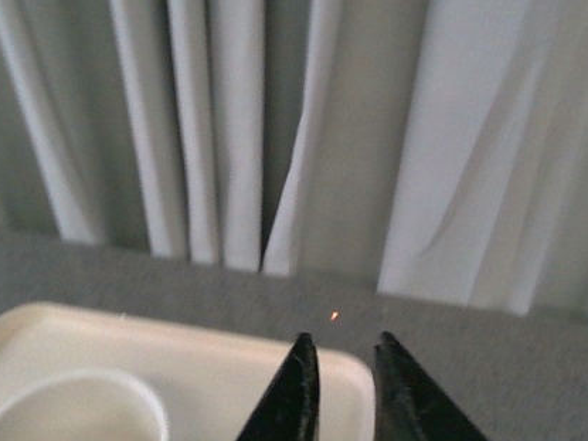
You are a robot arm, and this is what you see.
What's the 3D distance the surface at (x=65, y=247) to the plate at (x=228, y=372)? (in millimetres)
215
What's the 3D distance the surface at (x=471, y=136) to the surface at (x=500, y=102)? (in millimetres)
31
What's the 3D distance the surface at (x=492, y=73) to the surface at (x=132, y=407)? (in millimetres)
302
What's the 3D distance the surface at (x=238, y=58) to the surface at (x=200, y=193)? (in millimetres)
127
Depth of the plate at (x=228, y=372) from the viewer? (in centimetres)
40.2
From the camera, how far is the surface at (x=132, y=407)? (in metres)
0.300
